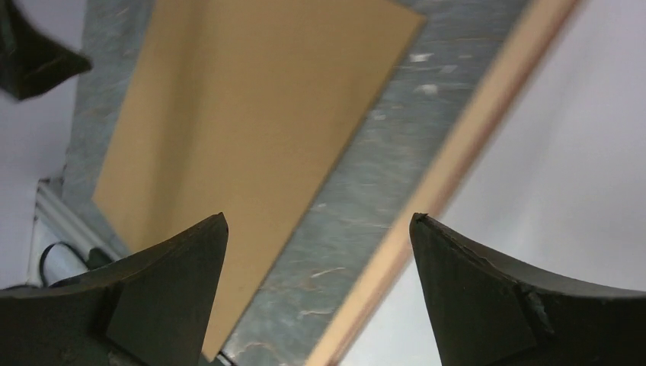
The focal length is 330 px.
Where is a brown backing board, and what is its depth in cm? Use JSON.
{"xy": [545, 14], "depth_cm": 18.3}
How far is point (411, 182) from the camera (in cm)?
24.8
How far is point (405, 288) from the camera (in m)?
0.255
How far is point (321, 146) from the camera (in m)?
0.285
